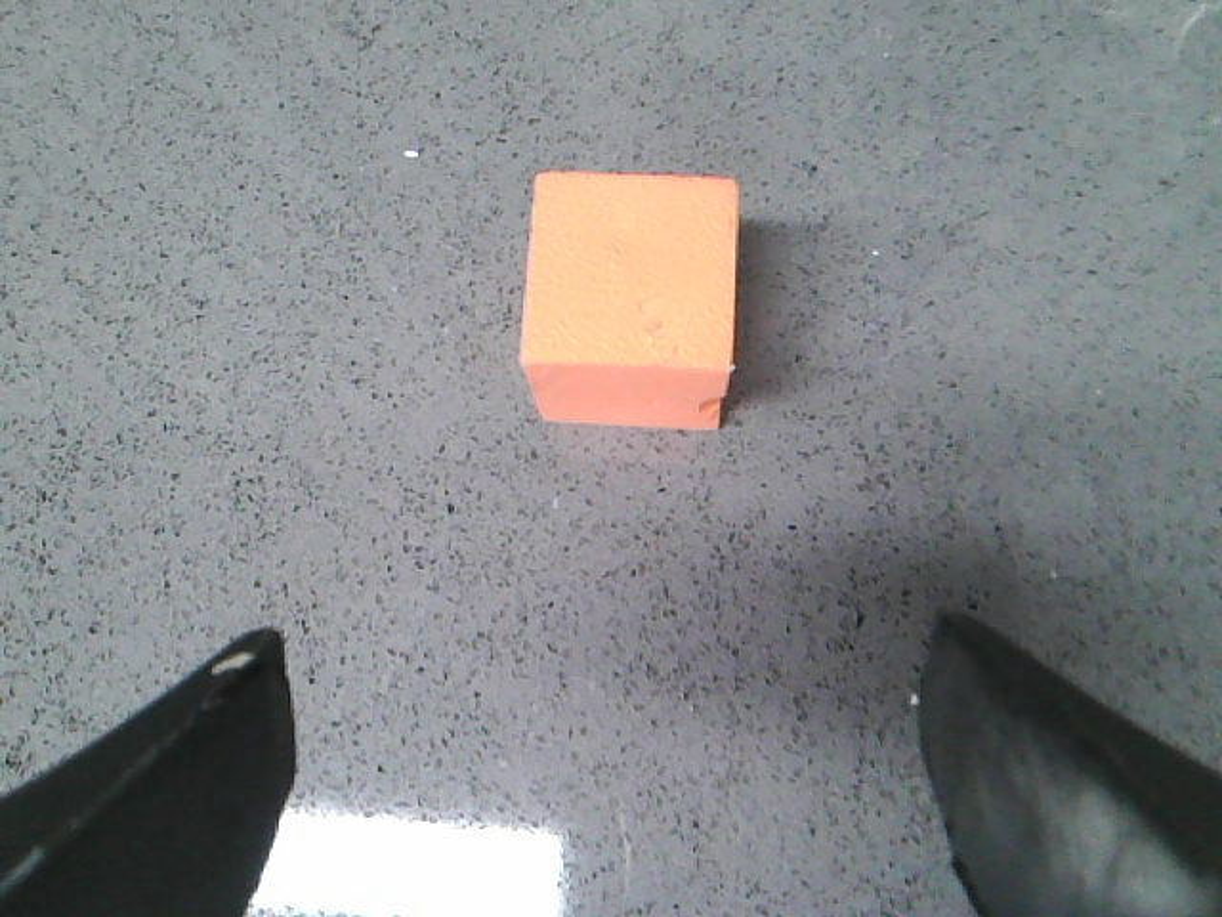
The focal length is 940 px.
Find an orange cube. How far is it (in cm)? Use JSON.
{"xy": [634, 253], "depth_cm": 27.0}
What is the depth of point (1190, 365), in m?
0.32
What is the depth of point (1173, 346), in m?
0.32
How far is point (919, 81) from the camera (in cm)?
34.8
